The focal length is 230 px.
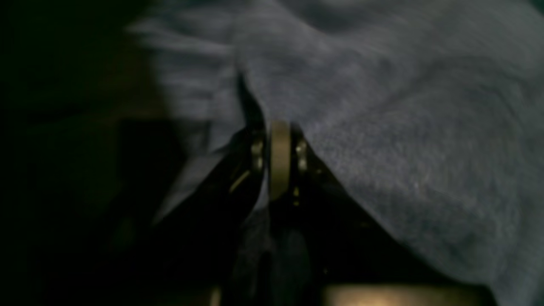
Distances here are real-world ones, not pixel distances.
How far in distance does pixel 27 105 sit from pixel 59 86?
15 mm

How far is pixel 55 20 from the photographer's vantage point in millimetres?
114

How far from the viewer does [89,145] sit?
4.01 inches

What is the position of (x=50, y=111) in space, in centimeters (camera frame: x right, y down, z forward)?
(-10.3, -2.0, 10.3)

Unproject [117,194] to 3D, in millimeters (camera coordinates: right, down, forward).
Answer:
(-68, 17, 98)

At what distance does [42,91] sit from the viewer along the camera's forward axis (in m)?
0.105

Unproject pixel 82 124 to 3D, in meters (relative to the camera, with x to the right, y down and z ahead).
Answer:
(-0.088, -0.014, 0.104)

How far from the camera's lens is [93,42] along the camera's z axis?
114mm

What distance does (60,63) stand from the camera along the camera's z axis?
0.109m

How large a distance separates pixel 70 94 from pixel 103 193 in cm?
5.0

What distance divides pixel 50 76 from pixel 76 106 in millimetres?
20

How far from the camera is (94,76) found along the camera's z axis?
10.9 centimetres

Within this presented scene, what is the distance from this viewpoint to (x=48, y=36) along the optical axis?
11.1 cm

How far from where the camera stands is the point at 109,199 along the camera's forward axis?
97 mm

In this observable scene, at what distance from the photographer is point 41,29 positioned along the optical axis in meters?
0.112
